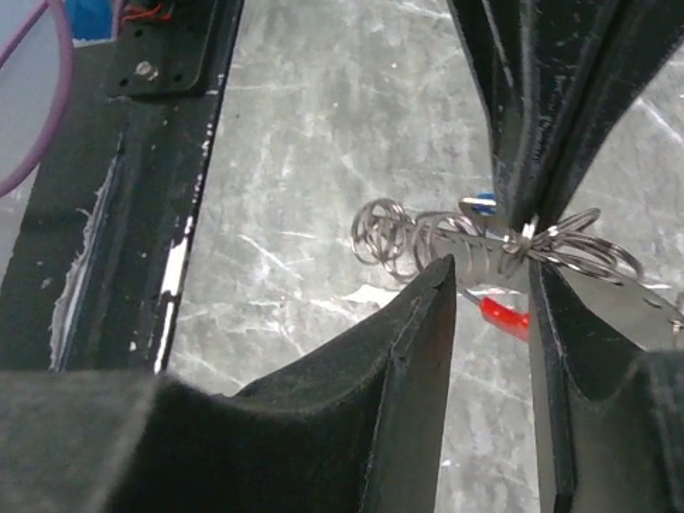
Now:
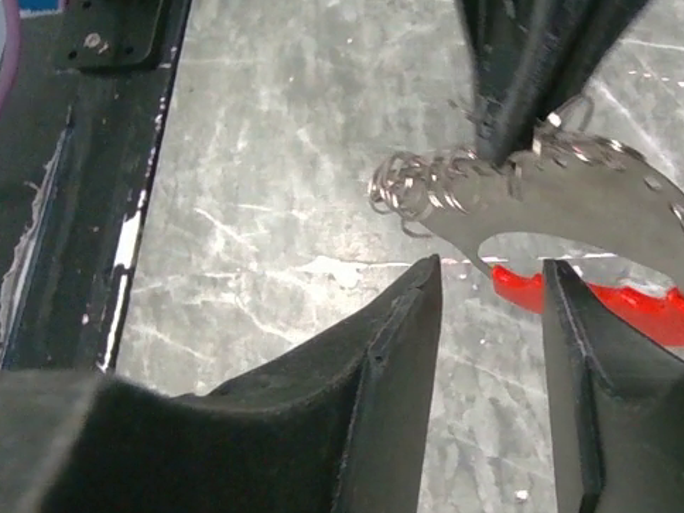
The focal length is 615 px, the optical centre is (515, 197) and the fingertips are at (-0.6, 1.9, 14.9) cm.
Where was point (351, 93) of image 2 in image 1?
[395, 119]
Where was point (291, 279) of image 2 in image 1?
[336, 308]
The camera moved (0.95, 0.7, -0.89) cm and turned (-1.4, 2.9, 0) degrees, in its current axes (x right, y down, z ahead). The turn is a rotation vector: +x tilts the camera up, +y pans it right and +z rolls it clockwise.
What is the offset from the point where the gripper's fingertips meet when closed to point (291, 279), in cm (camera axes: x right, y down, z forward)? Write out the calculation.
Same point in image 1: (336, 308)
Lens distortion: small
Corrected for the turn = (336, 308) rotated by (1.4, -2.9, 0) degrees = (303, 294)
Disparity in y = 294 - 279 = 15 px
Pixels from centre = 294 - 197 = 97 px
Depth = (focal length * move down - pixels from centre * move ahead) / disparity = (615 * 0.7 - 97 * (-0.89)) / 15 = (430.5 - (-86.33)) / 15 = 516.83 / 15 = 34.5 cm
Right of the camera = (x - centre x) * depth / focal length = (291 - 515) * 34.5 / 615 = -12.6 cm
Down from the camera = (y - centre y) * depth / focal length = (279 - 197) * 34.5 / 615 = 4.6 cm
From the fingertips = (right, down, depth) - fingertips = (-12.6, 4.6, 34.5) - (-0.6, 1.9, 14.9) = (-12.0, 2.7, 19.6) cm
Between the fingers? no
